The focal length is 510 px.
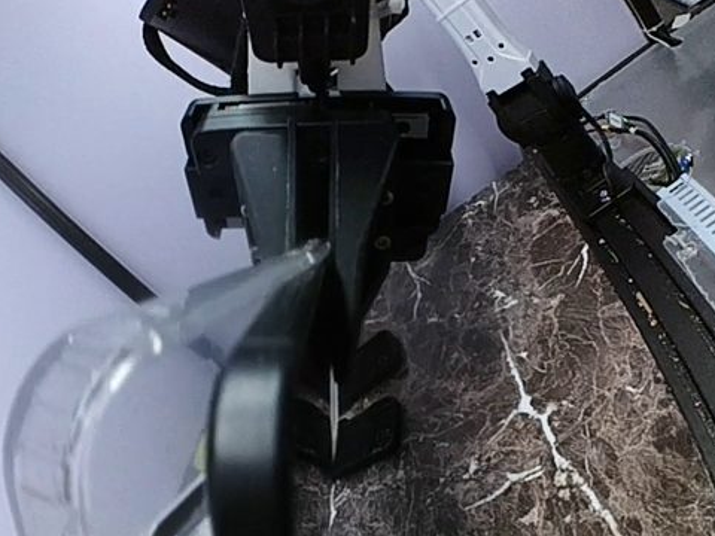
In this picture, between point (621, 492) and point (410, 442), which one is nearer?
point (621, 492)

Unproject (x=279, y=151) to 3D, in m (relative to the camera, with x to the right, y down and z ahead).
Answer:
(-0.025, -0.038, 0.161)

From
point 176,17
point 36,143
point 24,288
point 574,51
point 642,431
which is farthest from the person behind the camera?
point 36,143

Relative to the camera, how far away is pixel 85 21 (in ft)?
2.312

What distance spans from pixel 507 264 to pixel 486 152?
28.9 cm

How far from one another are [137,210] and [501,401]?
2.462 ft

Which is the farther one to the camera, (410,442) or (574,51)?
(574,51)

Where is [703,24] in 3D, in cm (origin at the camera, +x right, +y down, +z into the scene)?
(51.5, -36.7, 58.2)

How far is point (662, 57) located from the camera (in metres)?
0.614

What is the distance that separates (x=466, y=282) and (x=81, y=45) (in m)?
0.727

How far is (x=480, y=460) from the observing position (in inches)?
15.31

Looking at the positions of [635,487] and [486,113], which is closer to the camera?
[635,487]

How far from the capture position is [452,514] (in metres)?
0.367

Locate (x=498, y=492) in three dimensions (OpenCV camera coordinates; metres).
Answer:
(0.109, 0.168, 0.353)

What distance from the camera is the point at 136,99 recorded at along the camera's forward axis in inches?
30.71

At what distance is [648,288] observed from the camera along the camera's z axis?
1.262 feet

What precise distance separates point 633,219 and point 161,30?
44.1cm

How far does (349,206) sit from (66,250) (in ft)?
3.062

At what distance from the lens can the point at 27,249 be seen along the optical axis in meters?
0.814

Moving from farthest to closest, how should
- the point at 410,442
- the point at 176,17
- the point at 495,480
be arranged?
the point at 410,442 > the point at 495,480 > the point at 176,17

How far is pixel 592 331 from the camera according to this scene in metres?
0.400

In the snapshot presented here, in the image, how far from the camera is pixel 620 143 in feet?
1.809

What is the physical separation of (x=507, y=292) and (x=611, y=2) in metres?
0.502
